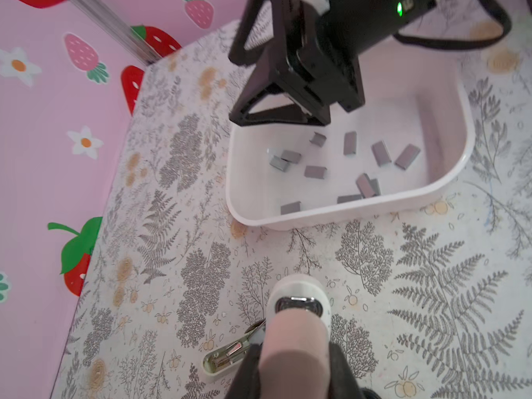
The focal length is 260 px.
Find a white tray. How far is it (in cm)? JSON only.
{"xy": [417, 110], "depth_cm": 29.7}
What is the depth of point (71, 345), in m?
0.45
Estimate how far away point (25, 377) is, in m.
0.43
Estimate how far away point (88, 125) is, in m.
0.56
